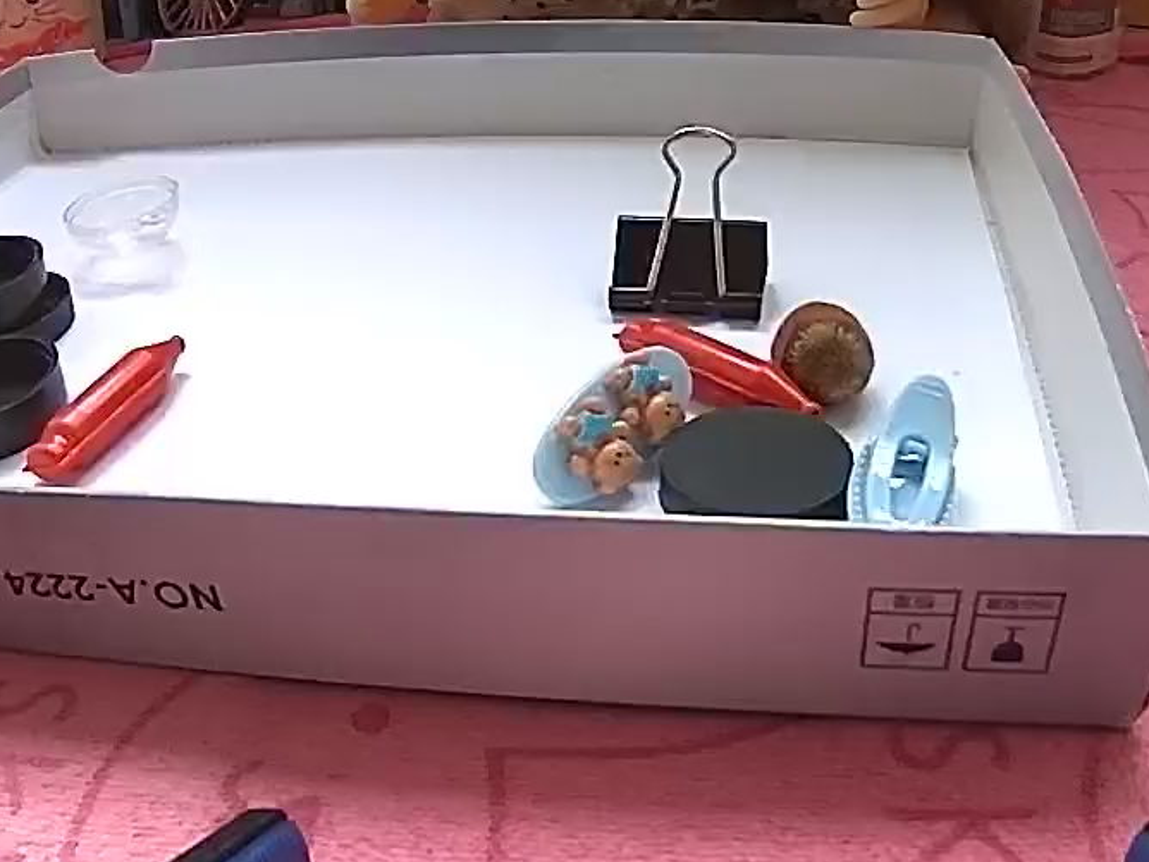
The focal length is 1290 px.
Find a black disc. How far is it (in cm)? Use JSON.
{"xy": [752, 470], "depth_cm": 21.6}
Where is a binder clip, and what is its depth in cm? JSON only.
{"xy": [690, 269], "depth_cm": 27.2}
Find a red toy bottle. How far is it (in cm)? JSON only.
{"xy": [110, 413], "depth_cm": 22.5}
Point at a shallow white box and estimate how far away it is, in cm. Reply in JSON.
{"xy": [399, 615], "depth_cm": 17.1}
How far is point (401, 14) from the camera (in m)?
0.365
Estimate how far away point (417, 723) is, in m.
0.178
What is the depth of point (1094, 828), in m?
0.166
